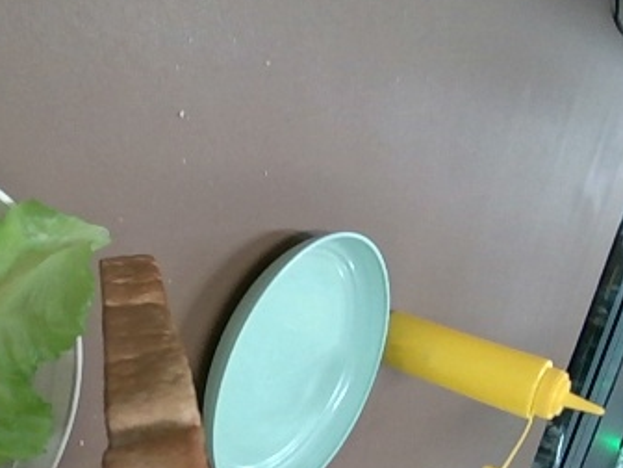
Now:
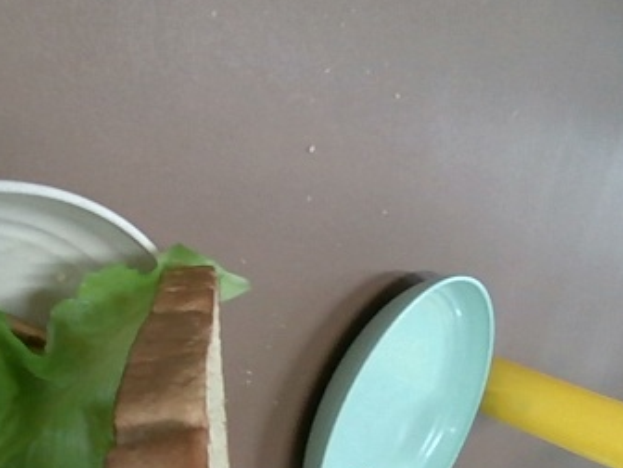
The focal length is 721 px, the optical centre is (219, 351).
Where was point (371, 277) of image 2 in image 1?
[259, 235]
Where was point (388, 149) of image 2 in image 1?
[264, 113]
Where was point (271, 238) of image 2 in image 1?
[148, 198]
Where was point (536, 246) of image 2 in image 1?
[436, 206]
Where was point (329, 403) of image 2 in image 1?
[221, 354]
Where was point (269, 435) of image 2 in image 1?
hidden
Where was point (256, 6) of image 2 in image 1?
out of view
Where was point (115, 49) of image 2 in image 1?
out of view
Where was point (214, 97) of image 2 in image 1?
[74, 65]
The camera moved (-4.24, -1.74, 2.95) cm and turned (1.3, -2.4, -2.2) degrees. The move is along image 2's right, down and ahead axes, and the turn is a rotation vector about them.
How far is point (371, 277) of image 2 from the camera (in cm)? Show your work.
Match in image 1: (259, 235)
Lens distortion: small
With the camera's turn undone = (259, 235) rotated by (-1.3, 2.4, 2.2) degrees = (293, 254)
Shift in x = 293 - 371 = -78 px
Pixels from centre = 293 - 219 = 74 px
Depth = (focal length * move right - pixels from centre * move ahead) / shift = (721 * (-4.24) - 74 * 2.95) / (-78) = (-3057.04 - 218.3) / (-78) = -3275.34 / (-78) = 42.0 cm
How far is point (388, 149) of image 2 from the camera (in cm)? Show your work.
Match in image 1: (264, 113)
Lens distortion: small
With the camera's turn undone = (264, 113) rotated by (-1.3, 2.4, 2.2) degrees = (303, 133)
Shift in x = 303 - 388 = -85 px
Pixels from centre = 303 - 219 = 84 px
Depth = (focal length * move right - pixels from centre * move ahead) / shift = (721 * (-4.24) - 84 * 2.95) / (-85) = (-3057.04 - 247.8) / (-85) = -3304.84 / (-85) = 38.9 cm
